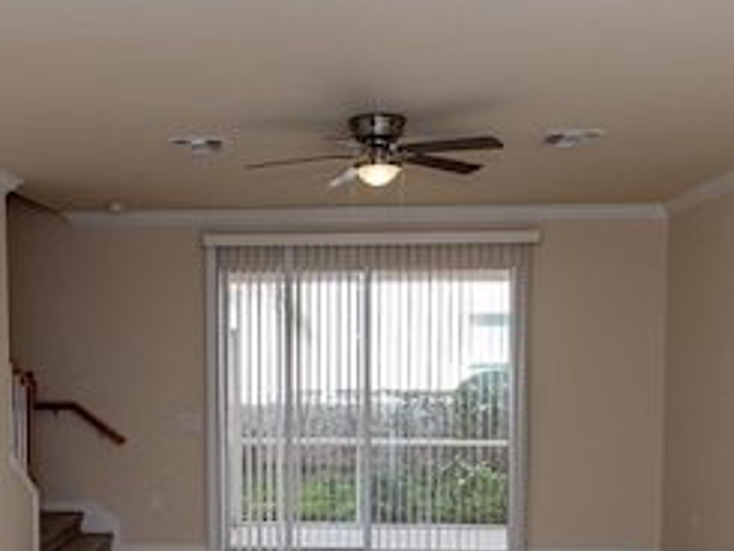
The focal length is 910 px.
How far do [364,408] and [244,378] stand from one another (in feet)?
3.22

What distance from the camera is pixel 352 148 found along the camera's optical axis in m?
5.00

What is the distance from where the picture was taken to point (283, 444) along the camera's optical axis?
7.12 meters

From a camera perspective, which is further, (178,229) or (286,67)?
(178,229)

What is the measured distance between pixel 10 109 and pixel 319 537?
431cm

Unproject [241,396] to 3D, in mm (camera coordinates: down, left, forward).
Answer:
(982, 1018, 7136)

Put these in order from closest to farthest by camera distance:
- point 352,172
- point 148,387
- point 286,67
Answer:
point 286,67 < point 352,172 < point 148,387

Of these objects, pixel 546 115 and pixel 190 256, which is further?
pixel 190 256

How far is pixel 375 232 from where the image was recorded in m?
7.10

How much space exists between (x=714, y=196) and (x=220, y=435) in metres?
3.94

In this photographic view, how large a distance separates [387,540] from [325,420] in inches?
42.9

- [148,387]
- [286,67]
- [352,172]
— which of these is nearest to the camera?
[286,67]

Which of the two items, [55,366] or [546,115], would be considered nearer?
[546,115]

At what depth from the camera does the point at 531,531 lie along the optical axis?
7107mm

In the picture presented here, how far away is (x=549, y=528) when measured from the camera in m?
7.12

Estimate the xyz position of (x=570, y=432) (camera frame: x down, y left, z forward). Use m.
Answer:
(1.25, -1.57, 7.16)

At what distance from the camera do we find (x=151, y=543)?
7.07 metres

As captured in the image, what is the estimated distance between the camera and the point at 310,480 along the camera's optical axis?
23.3 ft

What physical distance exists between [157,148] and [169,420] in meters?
2.88

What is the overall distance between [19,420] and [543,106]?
4.12 m

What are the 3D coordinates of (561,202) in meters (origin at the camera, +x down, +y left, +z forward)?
(-0.50, -1.40, 6.98)

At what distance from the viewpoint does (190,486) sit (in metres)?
7.08

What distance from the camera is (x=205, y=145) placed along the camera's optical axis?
4.86 metres
